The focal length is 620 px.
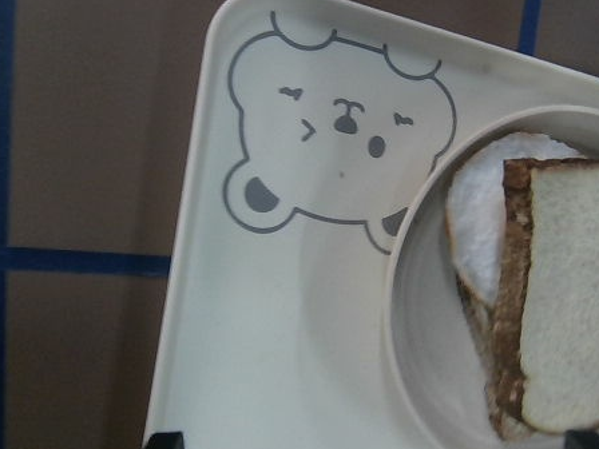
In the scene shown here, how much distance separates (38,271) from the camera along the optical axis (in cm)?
26.6

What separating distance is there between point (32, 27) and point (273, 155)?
0.11 m

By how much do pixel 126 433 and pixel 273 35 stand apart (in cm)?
19.0

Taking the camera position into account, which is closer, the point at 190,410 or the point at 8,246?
the point at 8,246

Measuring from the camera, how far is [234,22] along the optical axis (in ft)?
0.90

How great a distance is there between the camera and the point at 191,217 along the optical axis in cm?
27.6

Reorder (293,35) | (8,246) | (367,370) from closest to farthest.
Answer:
(8,246)
(293,35)
(367,370)

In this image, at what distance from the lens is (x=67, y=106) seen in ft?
0.86

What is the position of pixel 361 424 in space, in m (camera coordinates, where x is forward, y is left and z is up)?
(0.306, -0.031, -0.099)

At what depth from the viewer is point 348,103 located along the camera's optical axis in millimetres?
292

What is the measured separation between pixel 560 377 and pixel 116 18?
0.837ft

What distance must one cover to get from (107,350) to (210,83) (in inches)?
4.95

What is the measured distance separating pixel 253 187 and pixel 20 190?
9.7 centimetres

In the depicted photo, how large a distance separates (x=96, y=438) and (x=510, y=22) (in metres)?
0.28

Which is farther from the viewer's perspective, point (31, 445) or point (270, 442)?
point (270, 442)

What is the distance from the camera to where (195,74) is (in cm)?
27.5

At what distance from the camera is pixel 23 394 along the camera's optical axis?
0.27 m

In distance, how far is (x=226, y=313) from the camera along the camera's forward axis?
285 mm

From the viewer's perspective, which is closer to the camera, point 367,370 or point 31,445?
point 31,445

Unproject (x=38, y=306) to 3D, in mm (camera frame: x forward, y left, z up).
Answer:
(267, 111, -35)

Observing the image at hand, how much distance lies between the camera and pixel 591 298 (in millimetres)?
284

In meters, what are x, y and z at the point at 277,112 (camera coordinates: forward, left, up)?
(0.284, 0.010, 0.051)

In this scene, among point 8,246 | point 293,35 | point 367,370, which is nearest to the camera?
point 8,246
